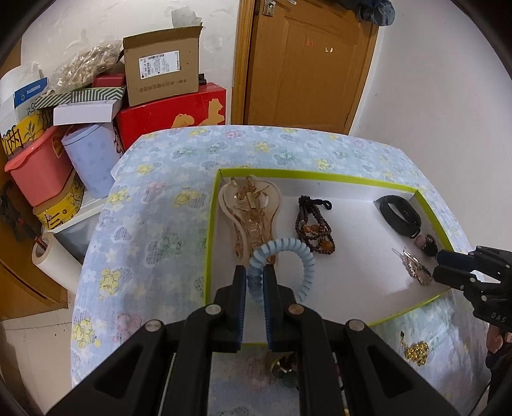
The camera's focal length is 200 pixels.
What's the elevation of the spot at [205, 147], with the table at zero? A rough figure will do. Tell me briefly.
Its height is 0 inches.
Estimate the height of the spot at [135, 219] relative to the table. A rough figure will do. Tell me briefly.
Its height is 0 inches.
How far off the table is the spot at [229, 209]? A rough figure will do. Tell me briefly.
It's 2 inches up.
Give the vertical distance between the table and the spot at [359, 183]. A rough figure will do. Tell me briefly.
Its height is 1 inch.
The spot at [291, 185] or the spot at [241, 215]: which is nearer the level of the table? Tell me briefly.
It's the spot at [291, 185].
